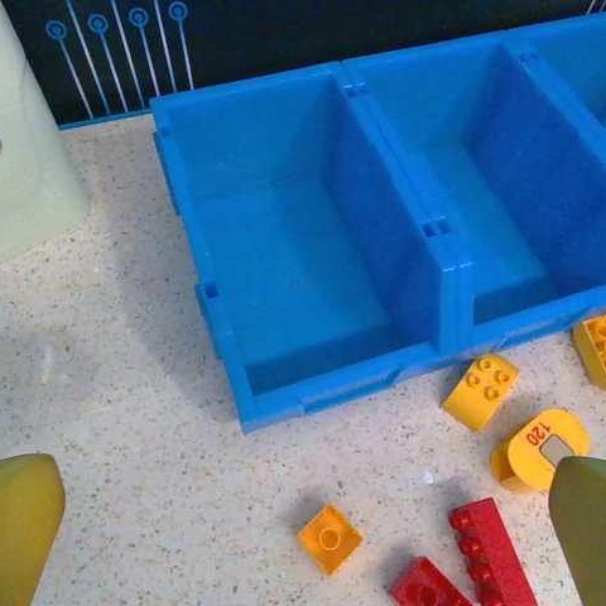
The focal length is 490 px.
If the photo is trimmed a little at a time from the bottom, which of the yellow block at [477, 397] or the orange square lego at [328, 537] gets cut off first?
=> the orange square lego
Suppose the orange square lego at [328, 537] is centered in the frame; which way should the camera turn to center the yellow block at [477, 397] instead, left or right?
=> right
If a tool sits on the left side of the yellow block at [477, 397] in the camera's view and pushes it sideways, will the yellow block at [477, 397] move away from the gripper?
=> yes
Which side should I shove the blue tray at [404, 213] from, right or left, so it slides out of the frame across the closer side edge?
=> left
